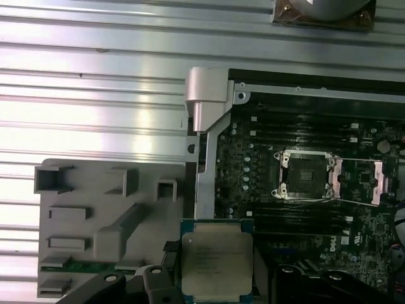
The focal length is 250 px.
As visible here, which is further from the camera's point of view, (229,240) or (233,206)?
(233,206)

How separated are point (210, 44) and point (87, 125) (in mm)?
225

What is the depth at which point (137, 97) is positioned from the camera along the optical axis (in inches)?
15.04

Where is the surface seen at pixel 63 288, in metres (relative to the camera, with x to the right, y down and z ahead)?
(-0.201, 0.193, 0.359)

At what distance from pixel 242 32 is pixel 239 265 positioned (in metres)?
0.35

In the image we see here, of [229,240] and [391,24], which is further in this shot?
[391,24]

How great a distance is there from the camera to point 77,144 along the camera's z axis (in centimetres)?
38.0

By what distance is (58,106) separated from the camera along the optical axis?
1.242 feet

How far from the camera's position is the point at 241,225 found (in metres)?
0.15

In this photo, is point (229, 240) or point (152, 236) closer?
point (229, 240)

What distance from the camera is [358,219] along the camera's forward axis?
381 millimetres

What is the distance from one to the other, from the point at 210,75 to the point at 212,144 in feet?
0.20

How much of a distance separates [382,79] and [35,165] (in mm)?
559

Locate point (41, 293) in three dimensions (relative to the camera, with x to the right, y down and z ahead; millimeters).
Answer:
(-230, 199, 355)

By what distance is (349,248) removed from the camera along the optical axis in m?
0.38

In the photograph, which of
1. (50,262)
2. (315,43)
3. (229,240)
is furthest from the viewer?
(315,43)

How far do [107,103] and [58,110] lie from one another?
0.07m

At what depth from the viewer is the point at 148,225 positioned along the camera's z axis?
38.0 cm

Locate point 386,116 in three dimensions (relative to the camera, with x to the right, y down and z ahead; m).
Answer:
(0.265, -0.055, 0.356)

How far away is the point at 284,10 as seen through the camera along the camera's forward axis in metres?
0.38

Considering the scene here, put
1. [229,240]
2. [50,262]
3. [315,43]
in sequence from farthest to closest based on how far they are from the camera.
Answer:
1. [315,43]
2. [50,262]
3. [229,240]

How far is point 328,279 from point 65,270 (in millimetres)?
369

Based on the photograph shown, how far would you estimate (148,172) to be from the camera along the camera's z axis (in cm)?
37.9
